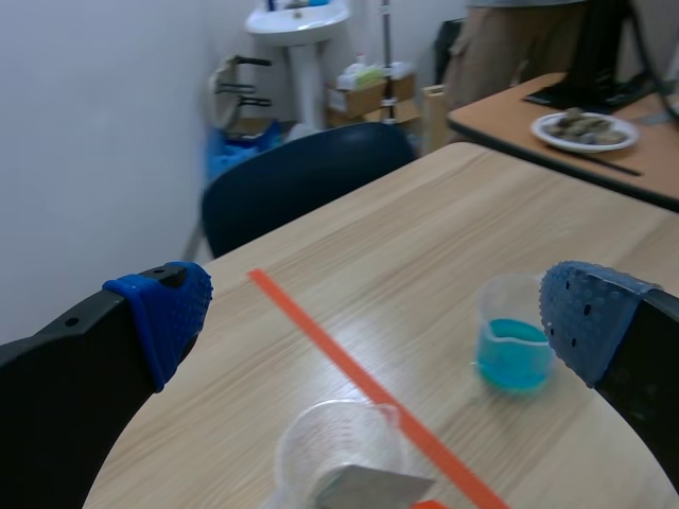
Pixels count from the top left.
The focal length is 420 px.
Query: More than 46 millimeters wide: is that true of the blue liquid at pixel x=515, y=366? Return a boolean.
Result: true
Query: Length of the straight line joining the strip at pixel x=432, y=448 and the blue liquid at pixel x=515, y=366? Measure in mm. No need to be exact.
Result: 111 millimeters
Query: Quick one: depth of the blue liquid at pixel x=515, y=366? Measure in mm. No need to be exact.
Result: 399 millimeters
